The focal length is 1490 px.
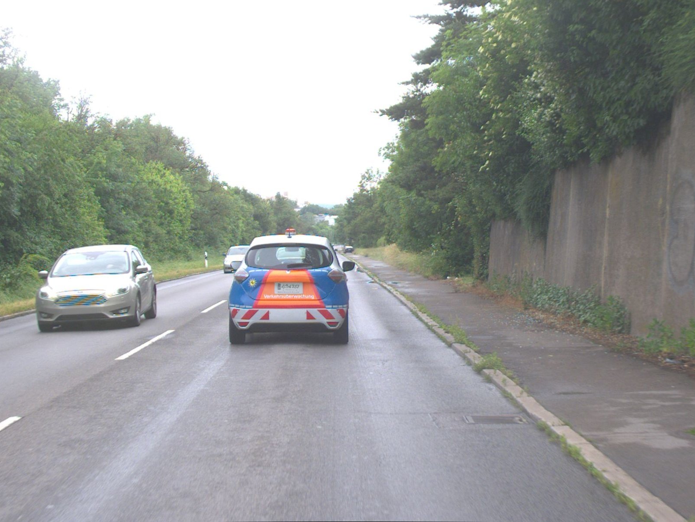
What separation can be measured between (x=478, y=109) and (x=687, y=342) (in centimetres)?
1462

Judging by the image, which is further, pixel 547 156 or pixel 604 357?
pixel 547 156

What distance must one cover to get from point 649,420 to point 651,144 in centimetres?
745

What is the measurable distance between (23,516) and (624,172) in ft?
49.0

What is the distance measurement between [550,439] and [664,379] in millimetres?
3987

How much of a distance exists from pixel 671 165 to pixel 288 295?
5342 millimetres

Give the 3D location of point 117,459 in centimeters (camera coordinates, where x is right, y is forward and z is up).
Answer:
(-158, 1017, -135)

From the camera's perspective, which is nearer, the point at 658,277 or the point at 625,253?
the point at 658,277

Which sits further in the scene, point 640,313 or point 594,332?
point 594,332

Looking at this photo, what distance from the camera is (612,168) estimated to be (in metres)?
22.3

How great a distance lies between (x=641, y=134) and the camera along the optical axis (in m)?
18.5

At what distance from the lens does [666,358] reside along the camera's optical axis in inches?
651

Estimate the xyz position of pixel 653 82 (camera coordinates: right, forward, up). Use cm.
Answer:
(368, 1792, 213)

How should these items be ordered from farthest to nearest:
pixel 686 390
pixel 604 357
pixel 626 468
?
pixel 604 357 > pixel 686 390 > pixel 626 468

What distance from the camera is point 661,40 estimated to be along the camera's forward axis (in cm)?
1696

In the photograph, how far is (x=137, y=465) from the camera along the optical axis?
32.8 ft

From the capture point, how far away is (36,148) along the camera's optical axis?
149 ft

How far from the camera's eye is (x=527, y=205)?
30.9 meters

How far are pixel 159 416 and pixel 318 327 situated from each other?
757cm

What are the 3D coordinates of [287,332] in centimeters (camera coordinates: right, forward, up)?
(-81, 2007, -95)

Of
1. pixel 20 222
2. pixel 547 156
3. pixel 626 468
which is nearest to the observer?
pixel 626 468

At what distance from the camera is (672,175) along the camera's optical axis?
59.9 feet

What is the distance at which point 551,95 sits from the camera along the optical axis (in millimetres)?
24304
